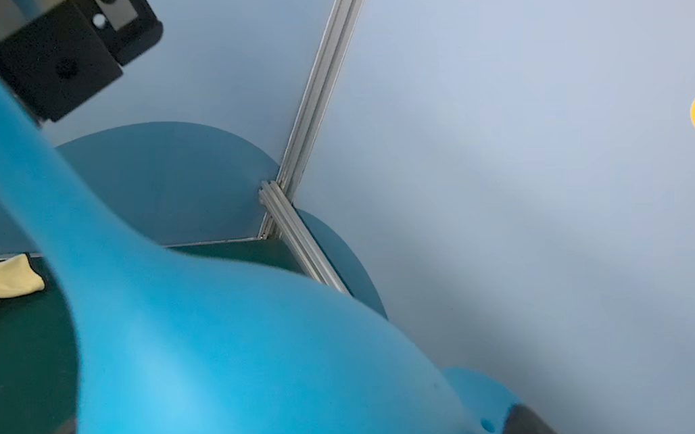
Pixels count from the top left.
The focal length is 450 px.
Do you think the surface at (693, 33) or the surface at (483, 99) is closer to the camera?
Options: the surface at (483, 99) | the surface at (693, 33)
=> the surface at (693, 33)
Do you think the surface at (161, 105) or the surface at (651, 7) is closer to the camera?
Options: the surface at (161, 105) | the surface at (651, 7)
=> the surface at (651, 7)
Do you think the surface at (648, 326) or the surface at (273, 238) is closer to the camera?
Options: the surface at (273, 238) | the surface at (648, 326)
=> the surface at (648, 326)
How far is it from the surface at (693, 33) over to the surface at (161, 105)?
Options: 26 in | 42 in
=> 26 in
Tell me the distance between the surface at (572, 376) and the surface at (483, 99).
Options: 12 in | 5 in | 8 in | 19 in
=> 12 in
